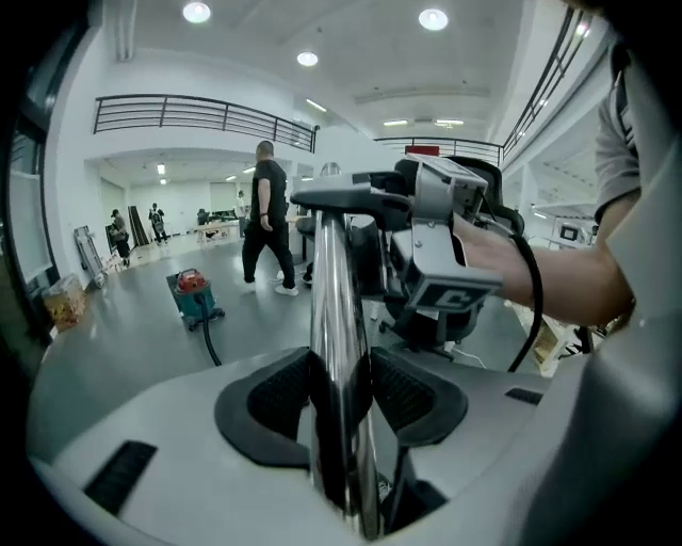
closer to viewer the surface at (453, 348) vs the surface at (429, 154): The surface at (453, 348)
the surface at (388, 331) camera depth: 1.37 m
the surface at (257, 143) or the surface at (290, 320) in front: The surface at (290, 320)
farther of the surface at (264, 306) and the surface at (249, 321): The surface at (264, 306)
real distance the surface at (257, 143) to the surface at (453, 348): 5.84 m
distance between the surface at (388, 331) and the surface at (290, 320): 0.90 m
